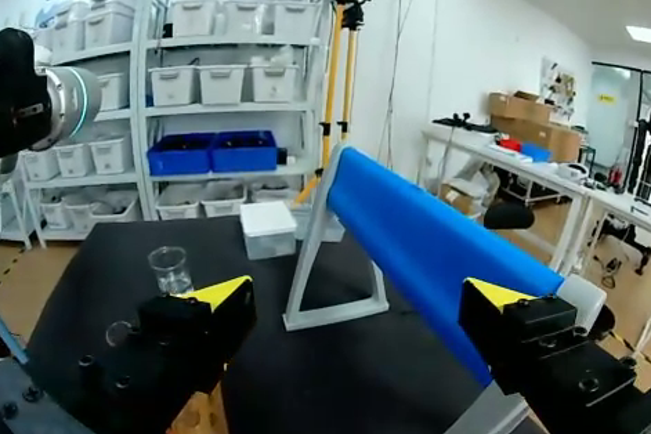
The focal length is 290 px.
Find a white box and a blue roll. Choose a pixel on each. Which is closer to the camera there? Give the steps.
White box: pixel (268, 227), depth: about 54.8 cm
Blue roll: pixel (416, 237), depth: about 18.9 cm
Comparison: 18.9 < 54.8
Closer: blue roll
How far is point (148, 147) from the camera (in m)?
1.522
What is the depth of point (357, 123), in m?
2.535
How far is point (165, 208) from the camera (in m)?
1.612
